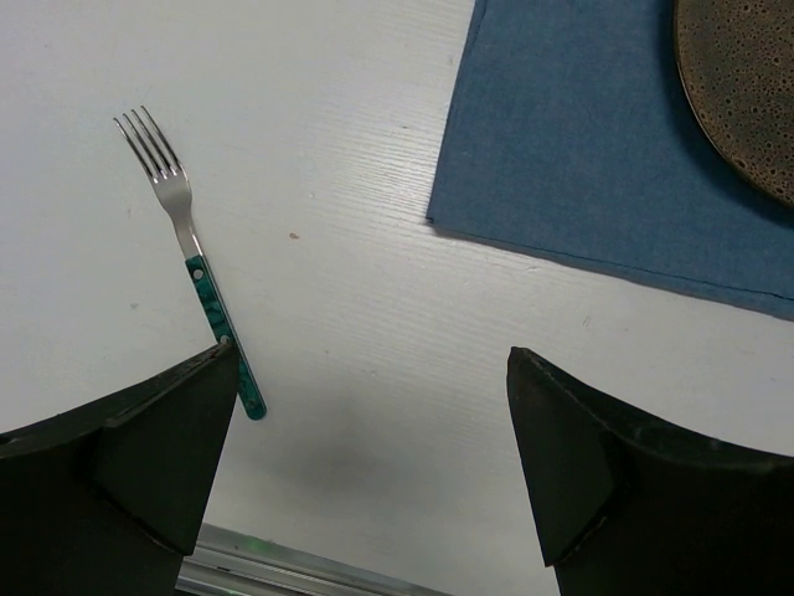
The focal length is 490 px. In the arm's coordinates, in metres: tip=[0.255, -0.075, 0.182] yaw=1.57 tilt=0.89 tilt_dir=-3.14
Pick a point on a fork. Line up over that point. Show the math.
Fork: at (189, 248)
Spot straight below the gripper: (383, 328)
Error right in the picture: about -0.132 m
Error up in the picture: about 0.053 m
Picture right, in the arm's axes = (cos(yaw), sin(yaw)) = (cos(1.57), sin(1.57)) = (0.001, 1.000)
Picture up, in the arm's axes = (-sin(yaw), cos(yaw)) = (-1.000, 0.001)
Move = error right * picture right + error up * picture up = -0.132 * (0.001, 1.000) + 0.053 * (-1.000, 0.001) = (-0.053, -0.132) m
Target = tip + move = (0.255, -0.075) + (-0.053, -0.132) = (0.202, -0.207) m
Length of the move = sqrt((-0.053)^2 + (-0.132)^2) = 0.142 m
Lined up before the move (within 0.02 m)? 0.142 >= 0.02, so no
